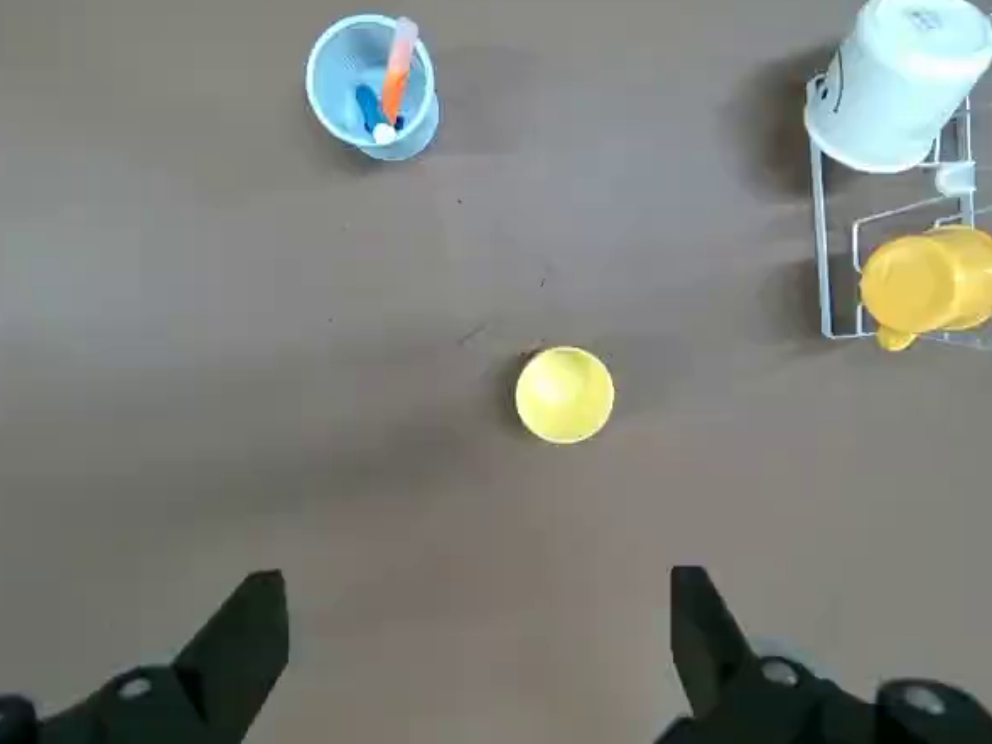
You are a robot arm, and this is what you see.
(1) After flipping this image so left swaps with right, is the small pale-blue plastic cup at [346, 59] on the right or left?
Solution: right
(2) After mirroring the image top-to-bottom, on which side of the gripper, left or right, would the yellow IKEA cup at [943, 279] sit?
Solution: right
(3) After a quarter turn clockwise of the image, which of the yellow IKEA cup at [943, 279] or the small pale-blue plastic cup at [346, 59] lies closer to the right edge?
Solution: the small pale-blue plastic cup
(4) Which direction, left or right in the image, do you nudge the yellow IKEA cup at [943, 279] to move it nearer the small pale-blue plastic cup at [346, 59]?
Solution: left
